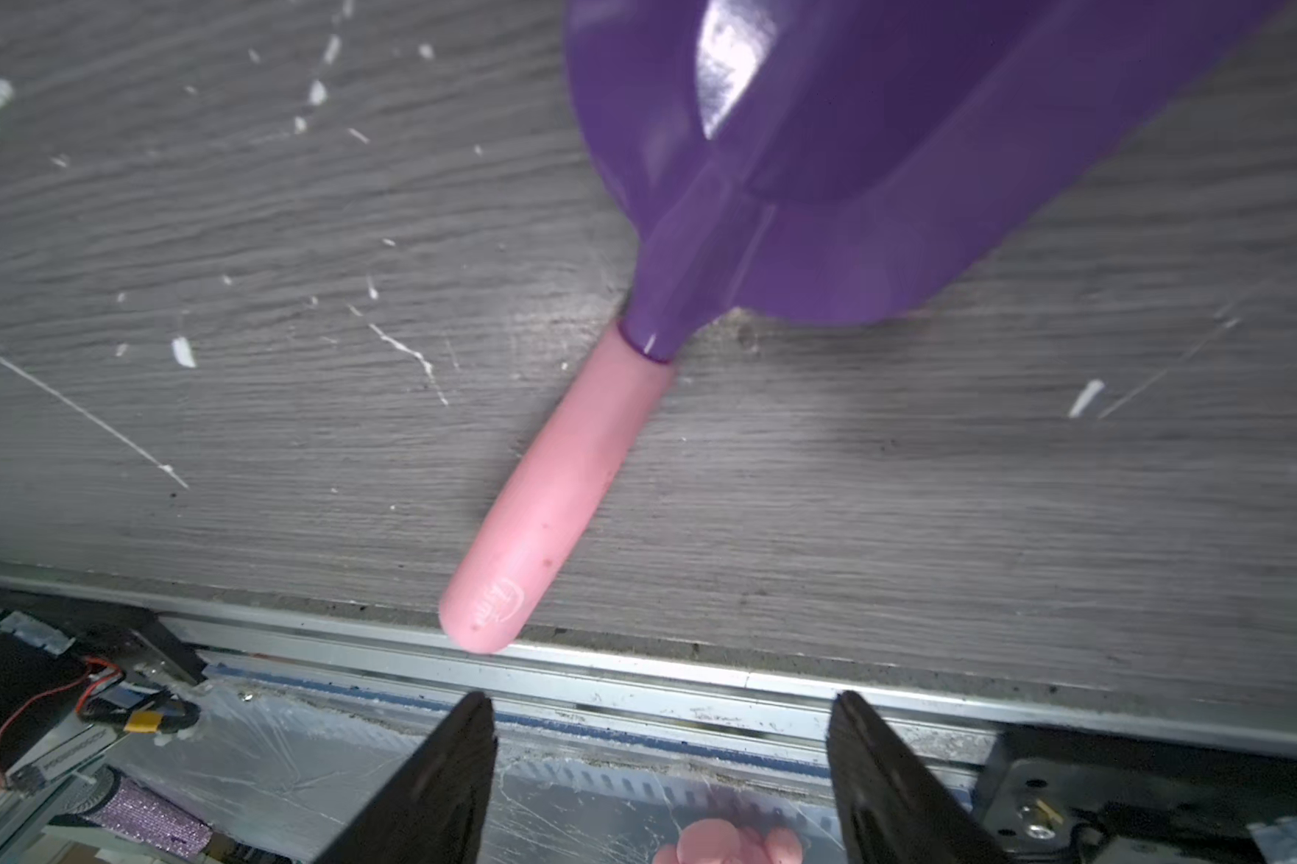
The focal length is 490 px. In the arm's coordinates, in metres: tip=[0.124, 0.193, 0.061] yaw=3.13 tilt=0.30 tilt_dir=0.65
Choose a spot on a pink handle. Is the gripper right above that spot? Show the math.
Pink handle: at (556, 490)
Where the gripper would land: (719, 510)
Error right in the picture ≈ -0.034 m
Error up in the picture ≈ 0.021 m
Picture right, in the arm's axes = (cos(yaw), sin(yaw)) = (cos(3.13), sin(3.13)) = (-1.000, 0.012)
Picture up, in the arm's axes = (-sin(yaw), cos(yaw)) = (-0.012, -1.000)
Move = error right · picture right + error up · picture up = -0.034 · (-1.000, 0.012) + 0.021 · (-0.012, -1.000) = (0.034, -0.021) m
Goal = tip + move = (0.124, 0.193) + (0.034, -0.021) = (0.158, 0.172) m
Distance to move = √(0.034² + (-0.021)²) = 0.040 m
Lined up (within 0.02 m)? 0.040 ≥ 0.02, so no
